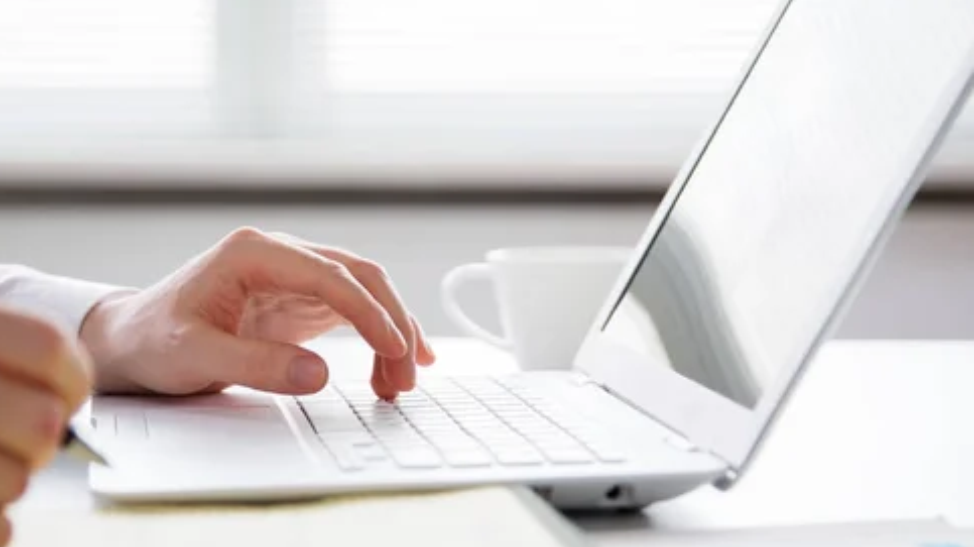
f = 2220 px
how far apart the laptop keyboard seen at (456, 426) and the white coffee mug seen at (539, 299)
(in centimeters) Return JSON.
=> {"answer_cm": 29.2}
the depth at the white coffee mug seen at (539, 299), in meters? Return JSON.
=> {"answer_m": 1.352}
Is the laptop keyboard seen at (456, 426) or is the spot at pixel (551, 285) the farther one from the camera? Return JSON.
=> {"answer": "spot at pixel (551, 285)"}
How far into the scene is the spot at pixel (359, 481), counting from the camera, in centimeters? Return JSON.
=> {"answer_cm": 96.5}
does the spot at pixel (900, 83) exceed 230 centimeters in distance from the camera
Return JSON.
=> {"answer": false}
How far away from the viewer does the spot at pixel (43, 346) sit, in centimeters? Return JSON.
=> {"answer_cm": 83.3}
